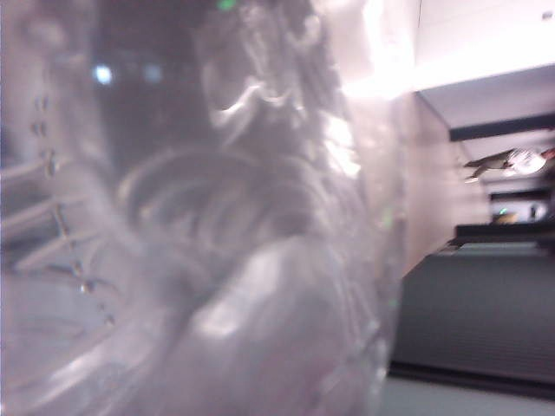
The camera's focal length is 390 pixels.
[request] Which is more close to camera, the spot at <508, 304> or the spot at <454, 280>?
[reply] The spot at <508, 304>.
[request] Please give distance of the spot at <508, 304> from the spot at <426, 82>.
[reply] 9.1 feet.
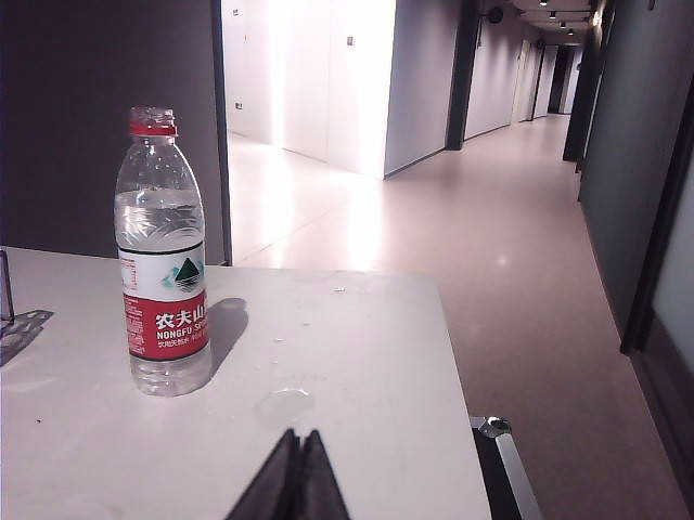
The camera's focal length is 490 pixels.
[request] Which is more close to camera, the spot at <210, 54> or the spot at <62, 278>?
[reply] The spot at <62, 278>.
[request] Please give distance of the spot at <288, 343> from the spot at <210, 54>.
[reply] 6.7 feet.
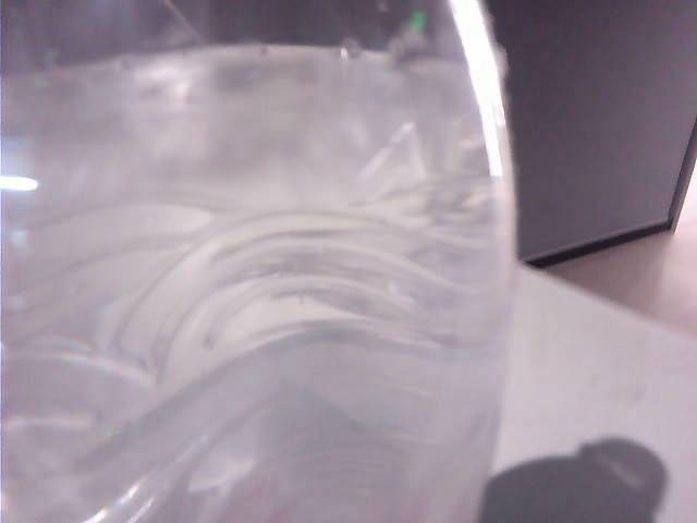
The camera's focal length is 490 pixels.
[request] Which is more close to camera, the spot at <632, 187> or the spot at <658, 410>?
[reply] The spot at <658, 410>.
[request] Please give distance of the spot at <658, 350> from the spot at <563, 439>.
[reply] 0.3 feet.
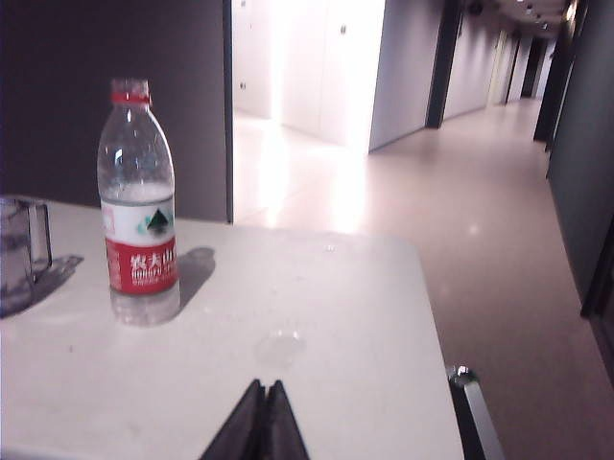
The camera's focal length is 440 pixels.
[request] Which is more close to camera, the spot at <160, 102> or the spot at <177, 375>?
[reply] The spot at <177, 375>.
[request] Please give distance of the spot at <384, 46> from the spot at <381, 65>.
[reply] 0.7 feet.
